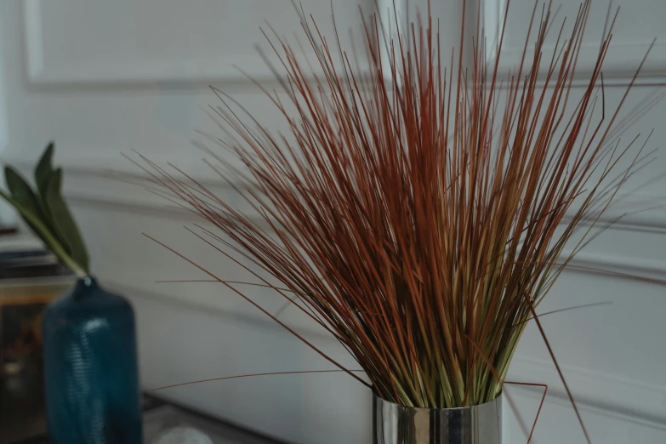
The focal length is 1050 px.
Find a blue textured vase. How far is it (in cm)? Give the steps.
Pixel: (92, 367)
Edge pixels: (83, 279), (97, 442)
Span in the image = sqrt((97 - 83)^2 + (442 - 279)^2) = 164 px
Physical span ≈ 21.5 cm
Depth = focal length * physical span / span in the image = 1050 * 21.5 / 164 = 137.7 cm
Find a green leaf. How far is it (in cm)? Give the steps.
Pixel: (65, 220)
Edge pixels: (51, 174), (86, 271)
Span in the image = sqrt((86 - 51)^2 + (271 - 174)^2) = 103 px
Physical span ≈ 13.8 cm
Depth = focal length * physical span / span in the image = 1050 * 13.8 / 103 = 140.7 cm
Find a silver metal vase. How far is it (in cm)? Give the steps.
Pixel: (435, 424)
Edge pixels: (372, 424), (500, 424)
Span in the image = 500 - 372 = 128 px
Physical span ≈ 12.6 cm
Depth = focal length * physical span / span in the image = 1050 * 12.6 / 128 = 103.4 cm
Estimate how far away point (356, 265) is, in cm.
100.6
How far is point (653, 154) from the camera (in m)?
1.122
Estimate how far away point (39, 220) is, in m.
1.388
